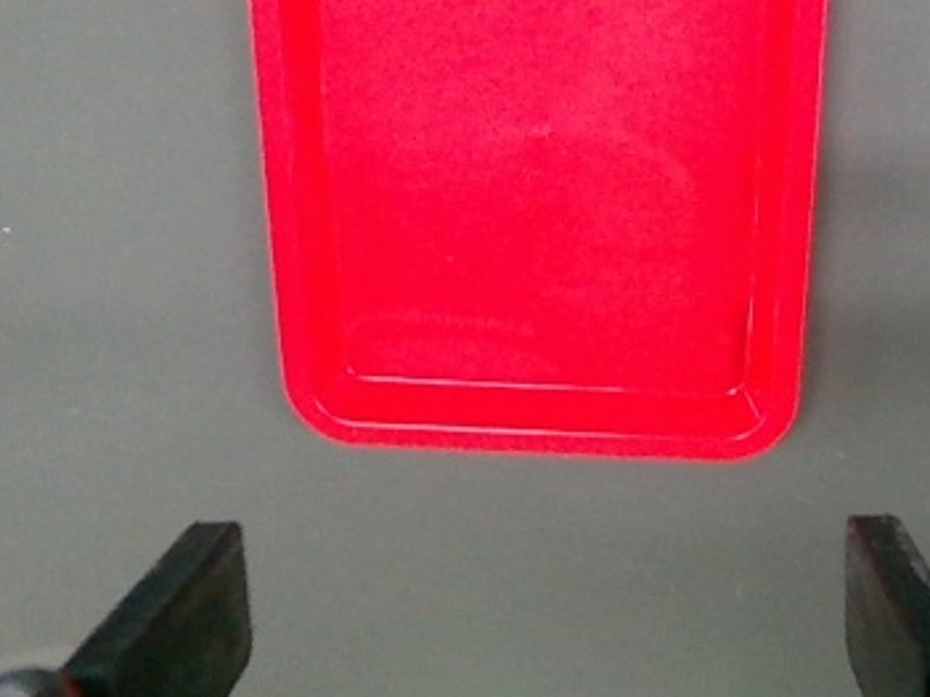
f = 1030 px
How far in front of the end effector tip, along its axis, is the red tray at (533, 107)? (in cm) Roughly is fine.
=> 35 centimeters.
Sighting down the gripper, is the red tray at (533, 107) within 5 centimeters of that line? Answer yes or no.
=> No.
